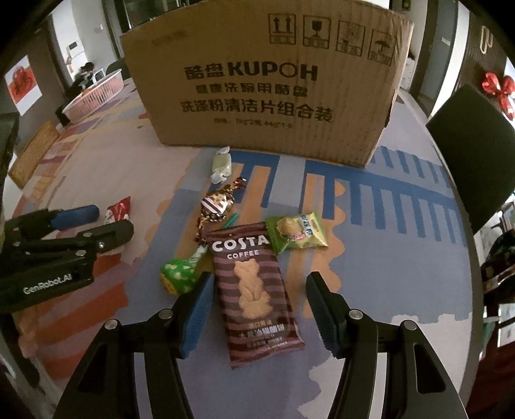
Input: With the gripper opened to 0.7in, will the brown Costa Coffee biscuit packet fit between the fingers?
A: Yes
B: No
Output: B
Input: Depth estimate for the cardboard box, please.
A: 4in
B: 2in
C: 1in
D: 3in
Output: A
